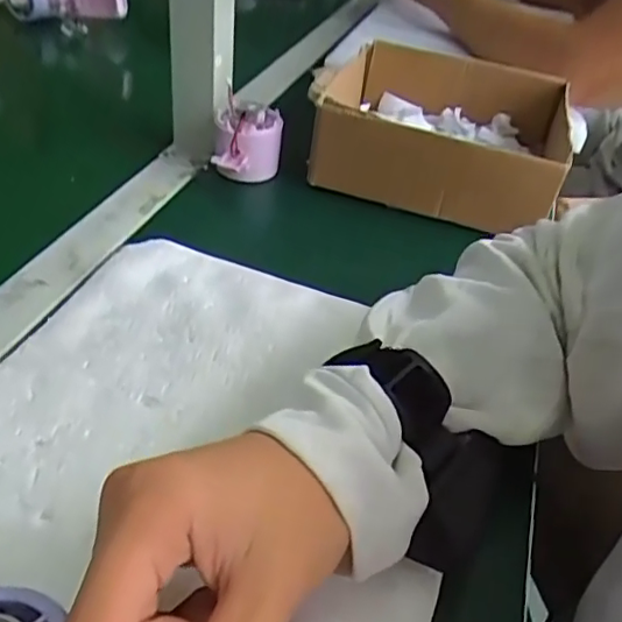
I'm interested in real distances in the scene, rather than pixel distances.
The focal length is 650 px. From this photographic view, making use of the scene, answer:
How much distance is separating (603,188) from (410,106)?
48.0 cm

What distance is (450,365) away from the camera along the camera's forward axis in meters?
0.306

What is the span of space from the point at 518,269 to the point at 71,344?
0.248 meters

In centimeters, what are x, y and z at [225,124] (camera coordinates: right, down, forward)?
(-6.8, -14.9, 52.2)

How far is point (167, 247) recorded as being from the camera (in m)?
0.444

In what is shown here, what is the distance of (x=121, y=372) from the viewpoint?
356mm

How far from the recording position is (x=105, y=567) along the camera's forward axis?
18.4 cm

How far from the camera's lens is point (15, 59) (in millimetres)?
838

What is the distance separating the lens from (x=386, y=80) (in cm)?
70.5

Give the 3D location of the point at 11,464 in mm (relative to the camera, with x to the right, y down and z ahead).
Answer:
(-139, 71, 303)

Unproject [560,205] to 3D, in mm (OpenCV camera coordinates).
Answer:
(226, -95, 590)

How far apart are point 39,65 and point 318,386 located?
73.5cm

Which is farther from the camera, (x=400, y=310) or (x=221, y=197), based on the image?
(x=221, y=197)

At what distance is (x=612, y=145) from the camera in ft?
3.191

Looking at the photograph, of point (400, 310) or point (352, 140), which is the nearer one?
point (400, 310)

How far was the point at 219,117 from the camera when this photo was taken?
20.68 inches

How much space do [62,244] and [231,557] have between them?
12.29 inches

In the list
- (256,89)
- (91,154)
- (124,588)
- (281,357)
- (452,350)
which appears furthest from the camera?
(256,89)

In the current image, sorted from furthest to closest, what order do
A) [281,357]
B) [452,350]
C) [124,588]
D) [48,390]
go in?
[281,357] → [48,390] → [452,350] → [124,588]

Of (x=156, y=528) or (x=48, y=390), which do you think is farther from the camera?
(x=48, y=390)

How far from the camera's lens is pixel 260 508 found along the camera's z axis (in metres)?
0.209

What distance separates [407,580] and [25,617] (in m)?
0.147

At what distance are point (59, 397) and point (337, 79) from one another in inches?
15.89
